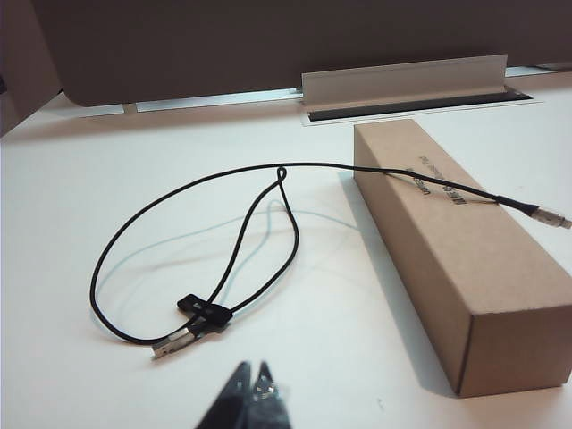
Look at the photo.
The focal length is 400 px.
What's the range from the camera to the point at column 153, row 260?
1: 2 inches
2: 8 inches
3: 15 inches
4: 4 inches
3
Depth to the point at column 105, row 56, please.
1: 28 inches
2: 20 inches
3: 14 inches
1
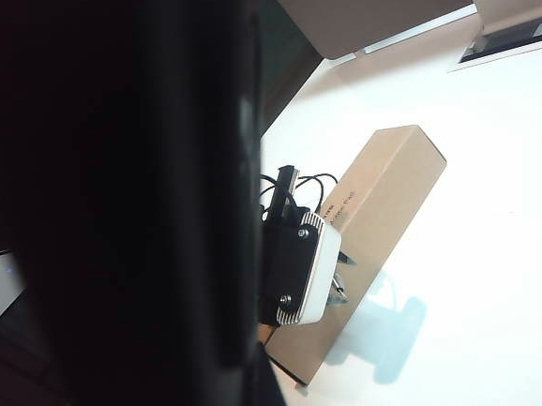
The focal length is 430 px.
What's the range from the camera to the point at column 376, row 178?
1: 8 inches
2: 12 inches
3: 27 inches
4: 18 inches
4
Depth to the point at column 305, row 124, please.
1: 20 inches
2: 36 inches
2
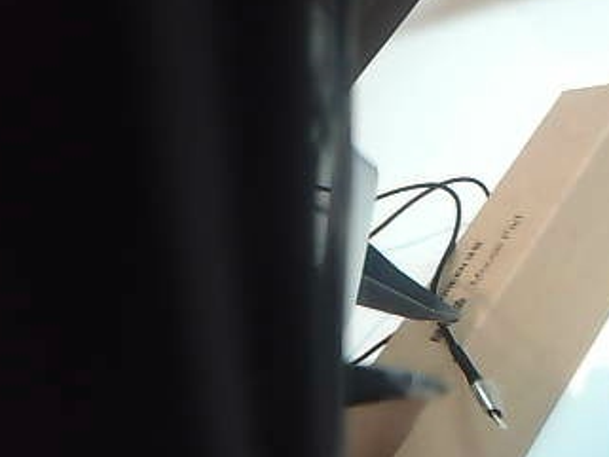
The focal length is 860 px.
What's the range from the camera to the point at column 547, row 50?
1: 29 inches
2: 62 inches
1
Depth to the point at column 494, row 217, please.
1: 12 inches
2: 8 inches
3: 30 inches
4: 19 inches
4
